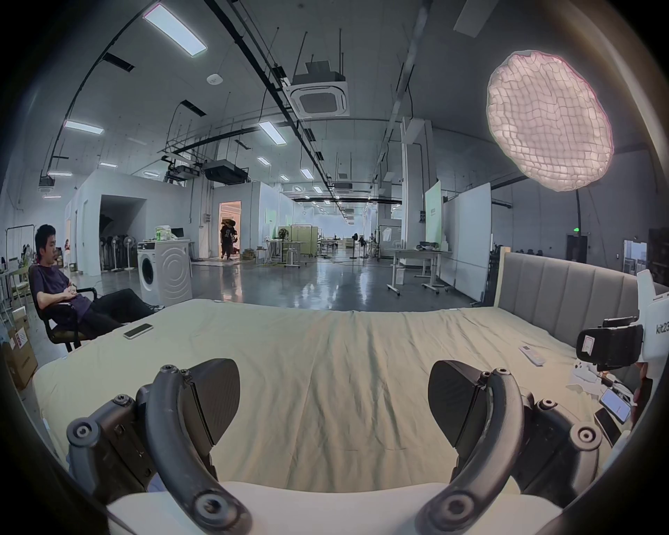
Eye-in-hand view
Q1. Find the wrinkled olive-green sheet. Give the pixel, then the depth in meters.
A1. (x=325, y=362), 0.57 m

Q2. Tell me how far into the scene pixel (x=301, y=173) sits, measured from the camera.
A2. Close to 7.53 m.

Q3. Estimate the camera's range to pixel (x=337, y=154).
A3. Pixel (x=337, y=154) sits about 7.14 m away.

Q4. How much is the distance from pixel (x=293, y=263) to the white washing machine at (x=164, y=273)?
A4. Close to 3.89 m.

